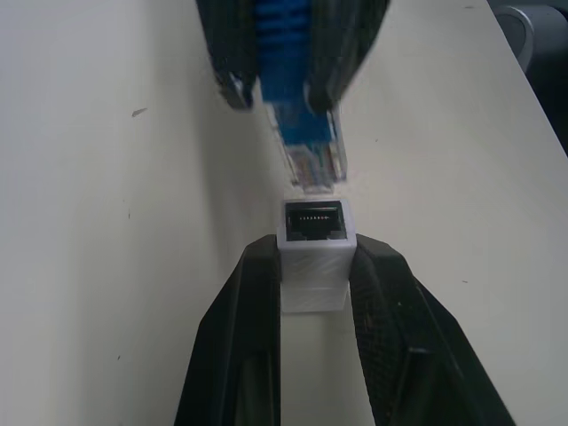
[INFO] viewer distance to point 340,272: 9.5 cm
[INFO] Euclidean point 217,31–the white coupler at 312,239: 5.2 cm
[INFO] point 255,165 z distance from camera: 13.5 cm
[INFO] the white coupler at 312,239 camera depth: 9.0 cm
[INFO] point 177,139 or point 145,330 farther away: point 177,139
[INFO] closest to lens, point 381,301 or point 320,334: point 381,301
